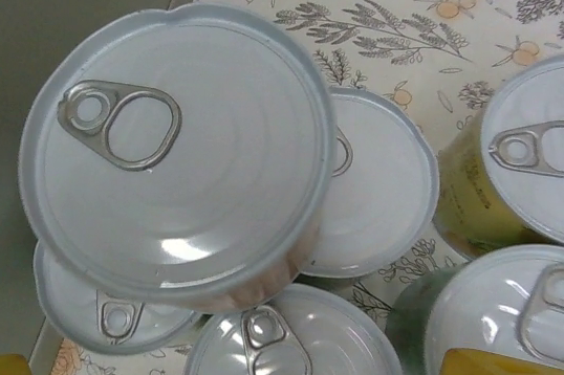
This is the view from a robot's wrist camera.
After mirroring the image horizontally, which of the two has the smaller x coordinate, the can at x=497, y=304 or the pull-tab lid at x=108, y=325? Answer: The can.
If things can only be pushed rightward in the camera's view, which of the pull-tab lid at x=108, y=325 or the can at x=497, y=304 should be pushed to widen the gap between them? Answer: The can.
